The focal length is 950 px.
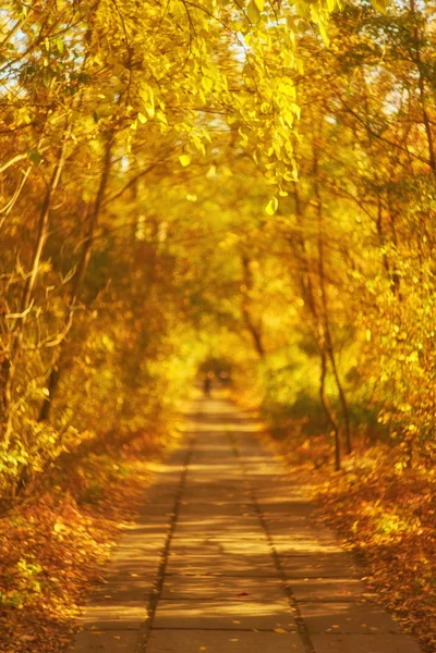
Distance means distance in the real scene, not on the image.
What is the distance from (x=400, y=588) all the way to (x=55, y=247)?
315 inches

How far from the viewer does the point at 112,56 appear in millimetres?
8492

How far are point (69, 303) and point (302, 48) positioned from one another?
202 inches

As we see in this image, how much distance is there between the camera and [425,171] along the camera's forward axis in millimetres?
9695

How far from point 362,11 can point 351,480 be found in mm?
7204

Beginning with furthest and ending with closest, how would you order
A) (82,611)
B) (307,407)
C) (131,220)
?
(307,407)
(131,220)
(82,611)

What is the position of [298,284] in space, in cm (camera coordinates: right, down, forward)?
(147, -77, 1745)

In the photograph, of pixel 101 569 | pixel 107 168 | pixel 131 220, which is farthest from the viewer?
pixel 131 220

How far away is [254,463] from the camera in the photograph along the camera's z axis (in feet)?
63.2

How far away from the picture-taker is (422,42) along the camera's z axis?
9016mm

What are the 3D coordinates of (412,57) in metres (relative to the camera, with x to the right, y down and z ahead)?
(1.84, -2.56, 9.03)

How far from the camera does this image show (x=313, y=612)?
754 cm

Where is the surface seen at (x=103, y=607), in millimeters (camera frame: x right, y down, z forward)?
(-926, 2269, 7672)

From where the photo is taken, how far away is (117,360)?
765 inches

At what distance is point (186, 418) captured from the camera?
34.9 meters

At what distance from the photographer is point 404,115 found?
9.76 meters

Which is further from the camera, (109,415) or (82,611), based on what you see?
(109,415)

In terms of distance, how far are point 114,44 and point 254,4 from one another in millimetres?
2956

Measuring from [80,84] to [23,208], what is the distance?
14.0ft

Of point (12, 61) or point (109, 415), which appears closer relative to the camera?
point (12, 61)

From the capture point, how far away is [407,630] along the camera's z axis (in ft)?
23.0

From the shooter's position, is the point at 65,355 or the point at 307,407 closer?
the point at 65,355

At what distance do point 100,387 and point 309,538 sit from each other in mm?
7443
